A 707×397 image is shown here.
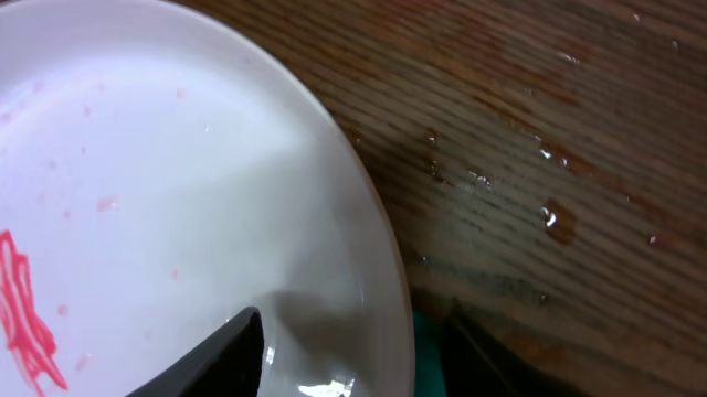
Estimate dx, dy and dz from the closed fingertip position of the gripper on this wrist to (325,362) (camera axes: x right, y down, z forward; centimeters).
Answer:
(-0.7, 1.3, 0.8)

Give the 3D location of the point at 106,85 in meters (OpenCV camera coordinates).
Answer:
(-0.077, -0.035, 0.112)

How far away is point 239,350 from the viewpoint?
7.7cm

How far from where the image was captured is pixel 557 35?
0.119 metres

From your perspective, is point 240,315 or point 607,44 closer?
point 240,315

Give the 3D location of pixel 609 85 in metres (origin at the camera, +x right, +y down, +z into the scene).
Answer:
(0.084, -0.037, 0.116)

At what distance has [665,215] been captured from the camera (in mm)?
111

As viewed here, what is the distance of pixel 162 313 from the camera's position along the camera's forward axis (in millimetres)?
112

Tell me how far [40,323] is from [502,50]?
0.592 feet

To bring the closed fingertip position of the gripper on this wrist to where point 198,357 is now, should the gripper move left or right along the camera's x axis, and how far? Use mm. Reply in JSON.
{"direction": "left", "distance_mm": 28}

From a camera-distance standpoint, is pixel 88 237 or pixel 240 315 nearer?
pixel 240 315

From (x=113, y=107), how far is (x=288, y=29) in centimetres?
6.6

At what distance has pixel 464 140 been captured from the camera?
0.398ft

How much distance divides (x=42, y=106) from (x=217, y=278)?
3.18 inches

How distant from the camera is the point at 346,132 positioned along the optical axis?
0.128 meters

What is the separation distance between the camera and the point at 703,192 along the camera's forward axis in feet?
0.360

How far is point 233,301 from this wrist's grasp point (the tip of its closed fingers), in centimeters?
3.9

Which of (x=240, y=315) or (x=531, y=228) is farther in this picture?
(x=531, y=228)

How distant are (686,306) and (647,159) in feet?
0.151

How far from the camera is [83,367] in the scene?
115 millimetres

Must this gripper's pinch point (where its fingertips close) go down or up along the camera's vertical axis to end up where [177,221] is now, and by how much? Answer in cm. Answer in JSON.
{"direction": "up", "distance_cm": 2.7}

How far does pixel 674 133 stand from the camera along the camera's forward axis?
11.2 centimetres

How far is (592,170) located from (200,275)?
0.129 metres

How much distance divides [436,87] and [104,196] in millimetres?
117

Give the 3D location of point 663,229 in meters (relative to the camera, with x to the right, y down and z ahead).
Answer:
(0.098, 0.010, 0.111)
